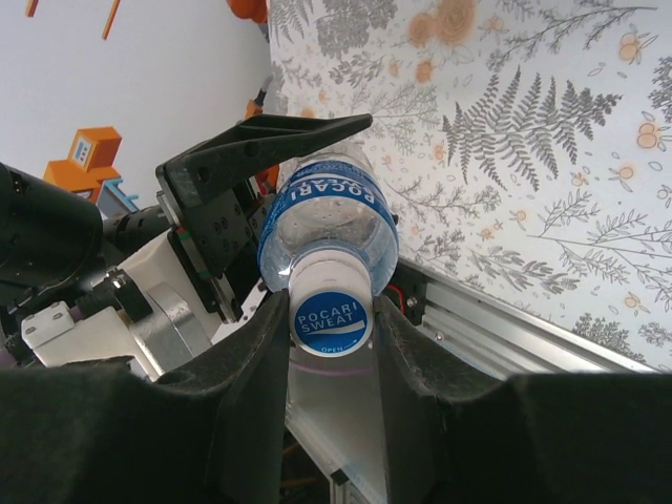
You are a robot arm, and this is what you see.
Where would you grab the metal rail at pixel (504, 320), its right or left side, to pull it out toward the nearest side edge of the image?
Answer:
right
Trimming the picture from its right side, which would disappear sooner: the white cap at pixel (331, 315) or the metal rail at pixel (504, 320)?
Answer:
the metal rail
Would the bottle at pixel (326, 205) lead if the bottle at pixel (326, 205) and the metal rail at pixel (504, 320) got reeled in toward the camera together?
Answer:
yes
